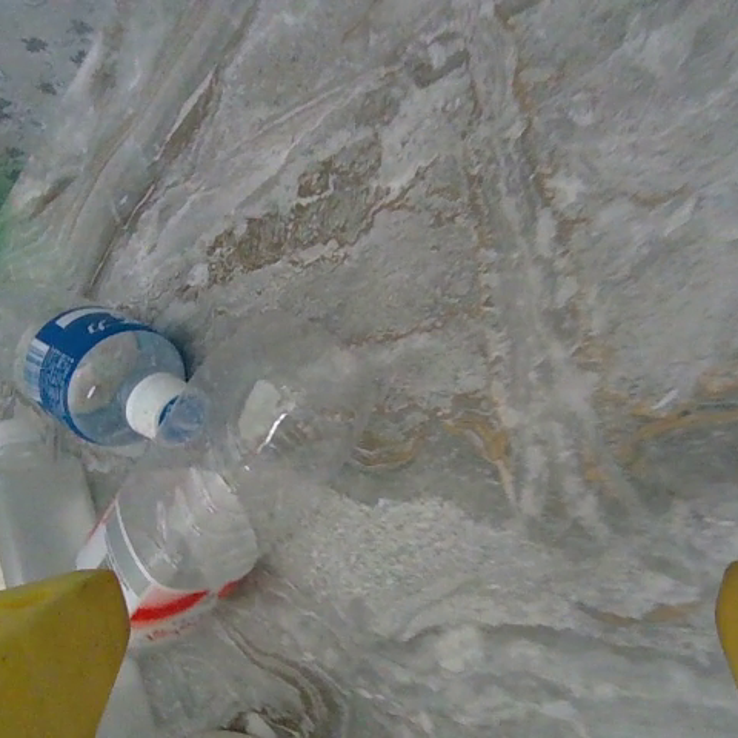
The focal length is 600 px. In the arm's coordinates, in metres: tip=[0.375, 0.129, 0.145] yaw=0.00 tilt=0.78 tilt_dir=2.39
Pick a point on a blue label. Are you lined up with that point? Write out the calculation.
Blue label: pixel (62, 345)
Going straight down, the gripper lands at: (646, 492)
Gap right in the picture ≈ -0.246 m
Gap up in the picture ≈ 0.061 m
Picture right, in the arm's axes = (cos(yaw), sin(yaw)) = (cos(0.00), sin(0.00)) = (1.000, 0.000)
Picture up, in the arm's axes = (-sin(yaw), cos(yaw)) = (0.000, 1.000)
Move = gap right × picture right + gap up × picture up = -0.246 × (1.000, 0.000) + 0.061 × (0.000, 1.000) = (-0.246, 0.061) m
Goal = tip + move = (0.375, 0.129) + (-0.246, 0.061) = (0.129, 0.190) m
Distance to move = √((-0.246)² + 0.061²) = 0.253 m
Lined up (within 0.02 m)? 0.253 ≥ 0.02, so no
